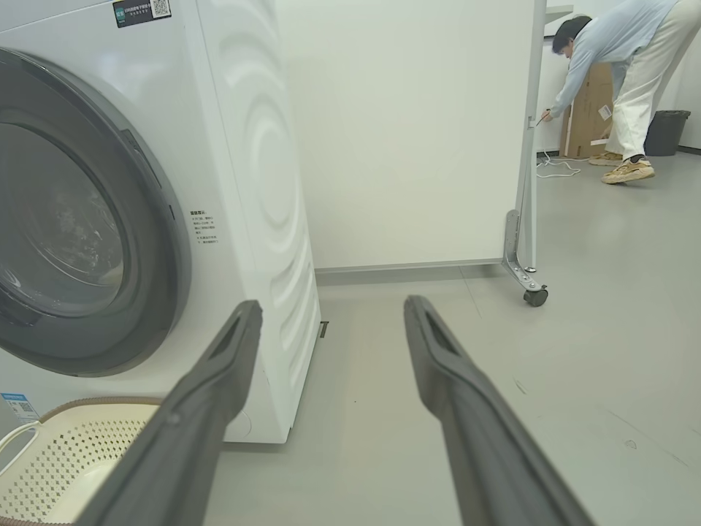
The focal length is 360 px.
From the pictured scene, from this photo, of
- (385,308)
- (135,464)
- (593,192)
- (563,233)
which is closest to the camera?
(135,464)

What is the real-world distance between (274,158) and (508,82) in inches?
27.18

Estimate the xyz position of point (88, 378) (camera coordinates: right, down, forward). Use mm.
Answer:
(-454, 201, 596)

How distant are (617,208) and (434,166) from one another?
3.862 feet

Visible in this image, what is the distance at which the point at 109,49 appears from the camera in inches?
14.69

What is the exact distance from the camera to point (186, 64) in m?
0.376

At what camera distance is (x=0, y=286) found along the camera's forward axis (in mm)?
528

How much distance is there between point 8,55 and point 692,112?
147.03 inches

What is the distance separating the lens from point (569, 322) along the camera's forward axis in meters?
0.926

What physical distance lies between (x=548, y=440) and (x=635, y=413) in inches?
7.41

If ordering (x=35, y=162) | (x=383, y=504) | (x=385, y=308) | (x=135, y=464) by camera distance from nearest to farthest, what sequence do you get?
(x=135, y=464)
(x=35, y=162)
(x=383, y=504)
(x=385, y=308)

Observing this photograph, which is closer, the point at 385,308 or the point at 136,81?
the point at 136,81

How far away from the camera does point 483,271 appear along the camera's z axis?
122.8 centimetres

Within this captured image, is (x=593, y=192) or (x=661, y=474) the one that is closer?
(x=661, y=474)

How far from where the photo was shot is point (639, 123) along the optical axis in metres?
2.100

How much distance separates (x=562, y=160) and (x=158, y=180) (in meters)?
3.035

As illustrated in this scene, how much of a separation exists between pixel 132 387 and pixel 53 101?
1.495 ft

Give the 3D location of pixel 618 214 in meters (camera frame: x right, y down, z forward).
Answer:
(1.172, -0.213, 1.602)

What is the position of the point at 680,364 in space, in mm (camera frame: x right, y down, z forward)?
(687, 211, 757)

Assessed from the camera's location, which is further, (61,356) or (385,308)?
(385,308)

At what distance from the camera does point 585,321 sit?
92.6 cm

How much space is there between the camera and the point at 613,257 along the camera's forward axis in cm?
123.0

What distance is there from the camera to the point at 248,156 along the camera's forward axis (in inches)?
20.09
